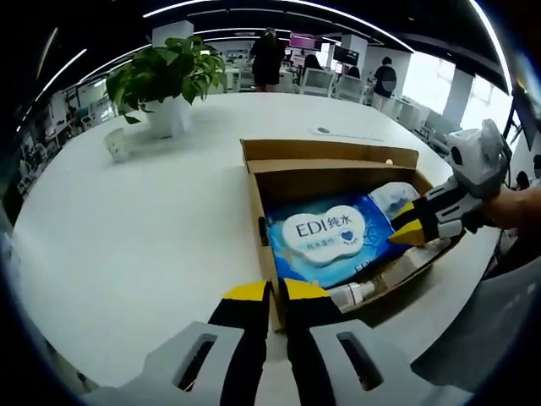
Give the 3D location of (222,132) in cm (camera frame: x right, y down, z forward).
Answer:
(-15.4, -19.7, 46.7)

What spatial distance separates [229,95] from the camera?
0.834m

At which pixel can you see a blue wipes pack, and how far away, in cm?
(330, 237), 20.5 cm

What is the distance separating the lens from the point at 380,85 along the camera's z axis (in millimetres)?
2528

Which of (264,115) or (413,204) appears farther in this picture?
(264,115)

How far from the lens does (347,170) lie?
22.0cm

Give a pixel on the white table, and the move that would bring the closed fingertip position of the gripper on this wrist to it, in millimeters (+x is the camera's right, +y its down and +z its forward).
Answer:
(128,245), offset (-228, 18, 75)

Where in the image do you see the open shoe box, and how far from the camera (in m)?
(330, 156), 0.368 m

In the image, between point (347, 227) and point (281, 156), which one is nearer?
point (347, 227)

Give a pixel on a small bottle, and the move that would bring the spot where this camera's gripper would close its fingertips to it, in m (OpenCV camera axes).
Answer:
[351, 294], offset (0.081, 0.048, 0.036)

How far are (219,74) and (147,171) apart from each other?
34.6cm

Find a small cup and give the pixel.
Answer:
(114,144)

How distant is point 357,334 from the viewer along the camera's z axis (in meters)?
0.048

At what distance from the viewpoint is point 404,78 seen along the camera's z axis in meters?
3.345

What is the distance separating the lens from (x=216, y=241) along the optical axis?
0.229m

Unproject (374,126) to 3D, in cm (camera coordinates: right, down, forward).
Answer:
(43.7, -33.8, 66.9)

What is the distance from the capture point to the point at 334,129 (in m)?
0.548

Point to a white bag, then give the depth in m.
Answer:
[392,194], 0.228 m

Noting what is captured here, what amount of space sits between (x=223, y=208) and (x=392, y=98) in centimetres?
455.1

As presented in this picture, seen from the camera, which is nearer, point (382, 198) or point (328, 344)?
point (328, 344)

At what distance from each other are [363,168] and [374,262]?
0.125 m

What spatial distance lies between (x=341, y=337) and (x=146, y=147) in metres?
0.574

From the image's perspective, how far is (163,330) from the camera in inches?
5.25
